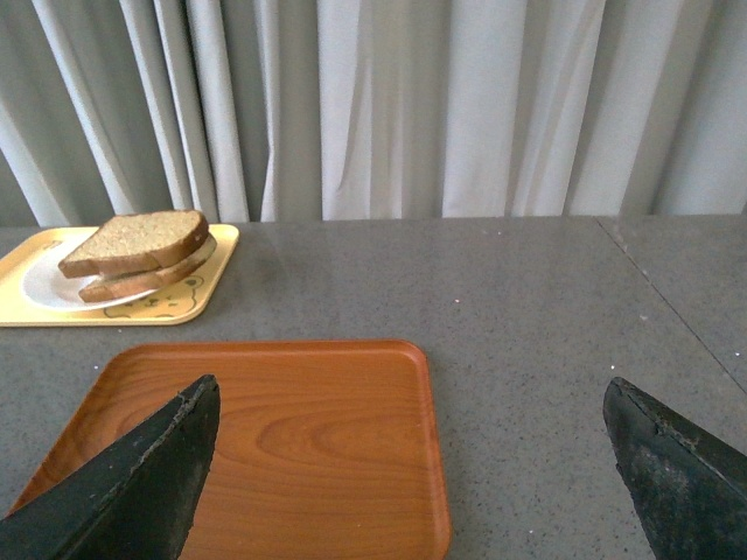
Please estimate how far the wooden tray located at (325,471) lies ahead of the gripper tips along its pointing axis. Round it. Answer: Approx. 0.16 m.
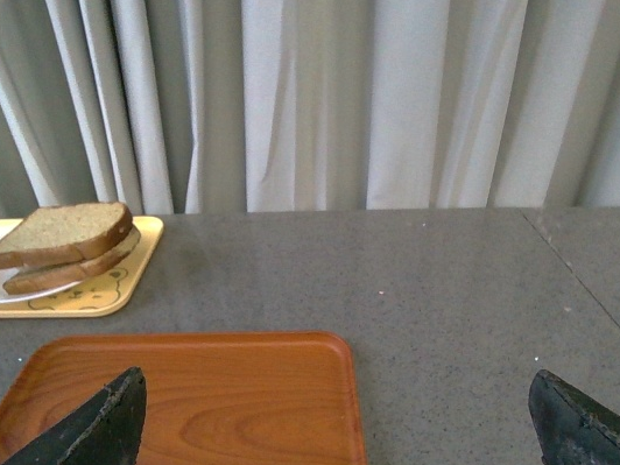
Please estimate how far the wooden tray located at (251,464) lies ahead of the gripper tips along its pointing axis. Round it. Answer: Approx. 0.16 m.
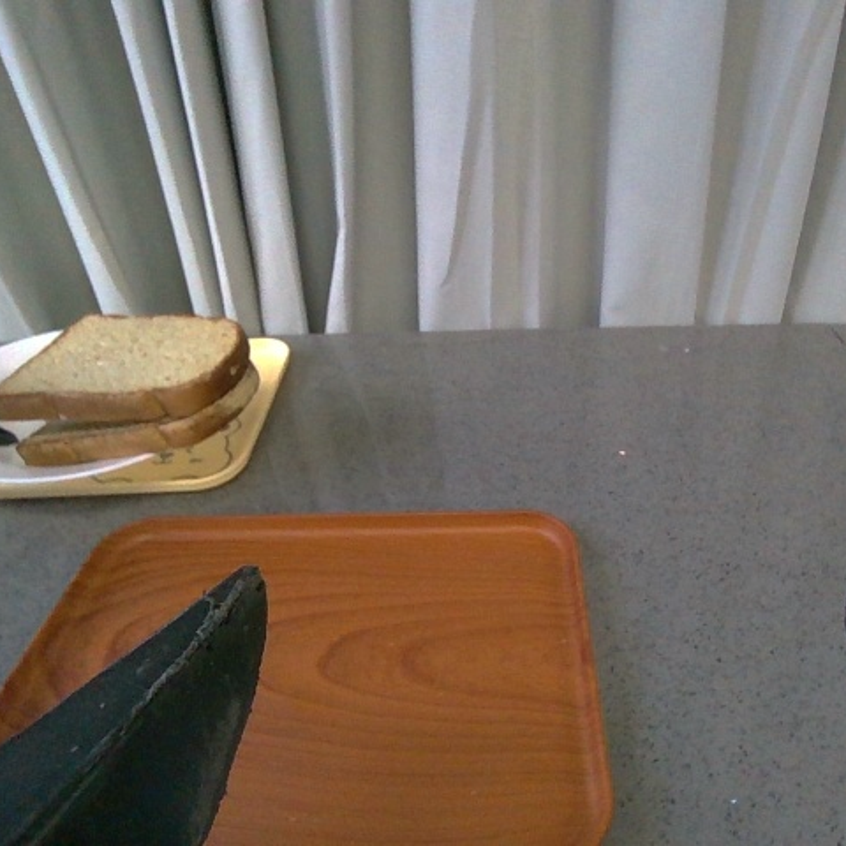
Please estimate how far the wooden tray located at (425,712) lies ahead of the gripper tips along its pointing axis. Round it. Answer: Approx. 0.16 m.
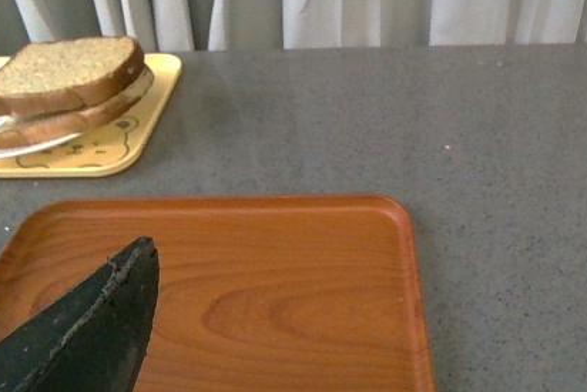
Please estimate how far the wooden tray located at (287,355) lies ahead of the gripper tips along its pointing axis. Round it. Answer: Approx. 0.16 m.
